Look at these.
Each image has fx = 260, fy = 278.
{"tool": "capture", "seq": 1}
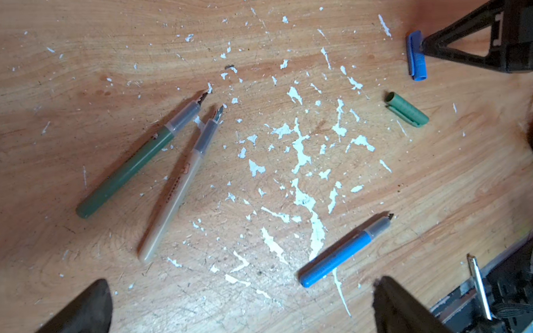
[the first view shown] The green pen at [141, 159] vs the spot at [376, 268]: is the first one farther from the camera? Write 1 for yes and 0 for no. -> 0
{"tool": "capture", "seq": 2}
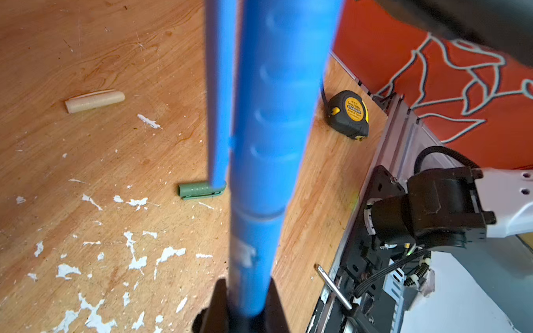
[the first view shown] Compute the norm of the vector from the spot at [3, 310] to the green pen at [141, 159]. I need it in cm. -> 11.6 cm
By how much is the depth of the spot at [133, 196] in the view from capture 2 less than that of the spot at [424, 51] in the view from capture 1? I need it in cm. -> 4.4 cm
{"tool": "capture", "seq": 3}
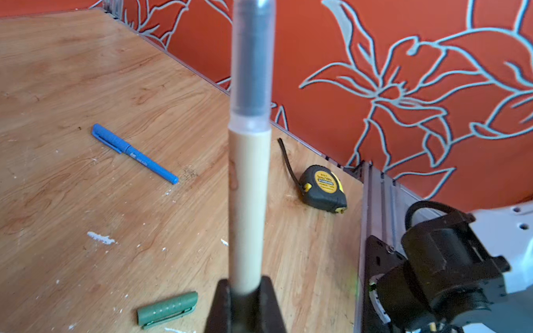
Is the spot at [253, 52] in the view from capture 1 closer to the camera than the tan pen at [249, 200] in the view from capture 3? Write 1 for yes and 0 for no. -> 0
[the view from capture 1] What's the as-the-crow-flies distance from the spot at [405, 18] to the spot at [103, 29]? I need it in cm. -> 34.7 cm
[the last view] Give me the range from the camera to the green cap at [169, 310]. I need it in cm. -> 25.3 cm
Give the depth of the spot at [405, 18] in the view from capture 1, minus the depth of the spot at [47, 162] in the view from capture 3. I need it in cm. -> 4.8 cm
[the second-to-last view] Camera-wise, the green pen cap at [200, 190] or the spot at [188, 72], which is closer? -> The green pen cap at [200, 190]
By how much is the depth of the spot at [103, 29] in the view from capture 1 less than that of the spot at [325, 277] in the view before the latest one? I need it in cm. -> 17.8 cm
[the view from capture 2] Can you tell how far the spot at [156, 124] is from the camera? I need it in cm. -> 30.6 cm
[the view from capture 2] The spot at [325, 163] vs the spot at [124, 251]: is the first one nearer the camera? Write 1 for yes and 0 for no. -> 0
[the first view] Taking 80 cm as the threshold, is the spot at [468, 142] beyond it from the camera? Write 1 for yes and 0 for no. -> 0
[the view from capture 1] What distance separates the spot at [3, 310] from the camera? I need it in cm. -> 15.4 cm
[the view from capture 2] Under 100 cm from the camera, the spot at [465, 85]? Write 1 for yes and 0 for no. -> 1
